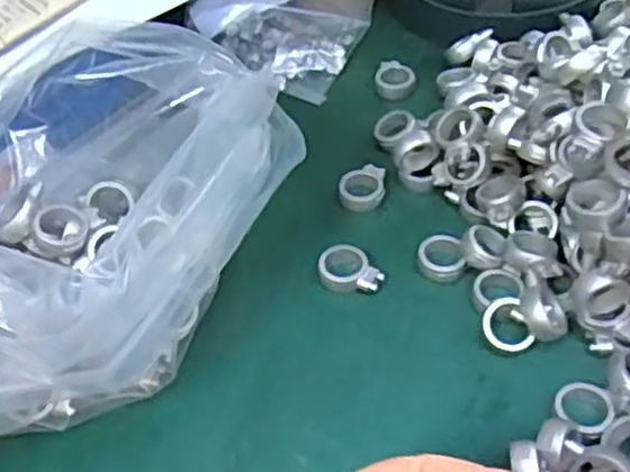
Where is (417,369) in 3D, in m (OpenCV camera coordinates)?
(0.049, 0.064, 0.385)

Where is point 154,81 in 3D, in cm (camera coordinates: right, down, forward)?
(-8.0, -7.7, 39.9)

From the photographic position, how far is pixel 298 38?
0.56m

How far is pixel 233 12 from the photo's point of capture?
554 mm

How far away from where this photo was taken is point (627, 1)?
53.0cm

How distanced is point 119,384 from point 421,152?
0.21 m

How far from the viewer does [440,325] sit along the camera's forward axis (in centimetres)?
40.0

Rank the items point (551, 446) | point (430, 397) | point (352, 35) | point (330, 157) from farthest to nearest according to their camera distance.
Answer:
1. point (352, 35)
2. point (330, 157)
3. point (430, 397)
4. point (551, 446)

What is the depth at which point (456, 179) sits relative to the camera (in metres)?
0.45

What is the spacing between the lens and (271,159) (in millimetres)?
393

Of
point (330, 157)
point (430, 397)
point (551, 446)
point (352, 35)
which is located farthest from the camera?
point (352, 35)

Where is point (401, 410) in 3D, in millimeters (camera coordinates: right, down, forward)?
(40, 81, 371)

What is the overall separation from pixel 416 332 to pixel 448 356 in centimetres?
2.0

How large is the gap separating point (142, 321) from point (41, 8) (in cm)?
17.7

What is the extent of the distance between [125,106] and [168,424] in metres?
0.16

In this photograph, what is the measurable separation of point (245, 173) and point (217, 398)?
10.8 cm

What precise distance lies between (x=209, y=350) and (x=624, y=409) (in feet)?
0.63

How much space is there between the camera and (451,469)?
240mm

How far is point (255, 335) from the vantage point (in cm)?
40.1

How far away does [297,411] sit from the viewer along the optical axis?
1.220 feet

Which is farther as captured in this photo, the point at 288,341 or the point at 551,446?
the point at 288,341

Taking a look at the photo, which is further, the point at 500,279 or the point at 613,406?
the point at 500,279
